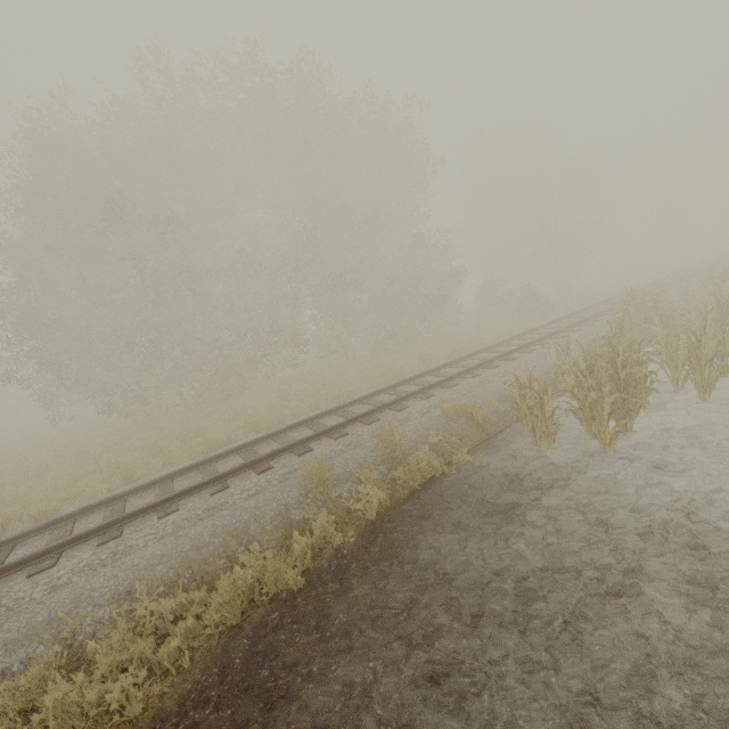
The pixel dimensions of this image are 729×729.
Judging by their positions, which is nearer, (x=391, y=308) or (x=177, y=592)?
(x=177, y=592)

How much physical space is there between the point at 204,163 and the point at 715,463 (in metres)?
24.1

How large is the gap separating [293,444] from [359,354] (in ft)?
54.3

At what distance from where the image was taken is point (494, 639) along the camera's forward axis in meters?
3.97

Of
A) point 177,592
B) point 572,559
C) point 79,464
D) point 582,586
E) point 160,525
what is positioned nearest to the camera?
point 582,586

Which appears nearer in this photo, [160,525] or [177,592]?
[177,592]

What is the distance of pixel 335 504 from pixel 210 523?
2328 millimetres

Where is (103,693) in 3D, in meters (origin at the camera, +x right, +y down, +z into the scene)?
(-3.02, 3.80, 4.21)

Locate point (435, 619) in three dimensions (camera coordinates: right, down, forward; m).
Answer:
(0.85, 3.05, 4.37)

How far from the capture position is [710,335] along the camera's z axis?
7.68m

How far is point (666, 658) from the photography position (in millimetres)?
3418

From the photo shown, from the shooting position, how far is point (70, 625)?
4.96 m

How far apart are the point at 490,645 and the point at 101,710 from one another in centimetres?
441

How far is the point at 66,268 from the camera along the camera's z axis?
16.3 metres

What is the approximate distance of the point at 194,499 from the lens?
7.58 meters

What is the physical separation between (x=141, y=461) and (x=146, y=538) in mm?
6972

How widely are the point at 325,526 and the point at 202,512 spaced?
264 centimetres

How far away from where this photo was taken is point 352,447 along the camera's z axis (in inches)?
340

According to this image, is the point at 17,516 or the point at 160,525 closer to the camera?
the point at 160,525

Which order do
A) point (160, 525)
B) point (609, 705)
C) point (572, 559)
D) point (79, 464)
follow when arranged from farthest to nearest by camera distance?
point (79, 464), point (160, 525), point (572, 559), point (609, 705)

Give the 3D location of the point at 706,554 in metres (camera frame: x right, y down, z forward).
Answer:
(4.13, 2.29, 4.40)

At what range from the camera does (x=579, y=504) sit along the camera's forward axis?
5.77m
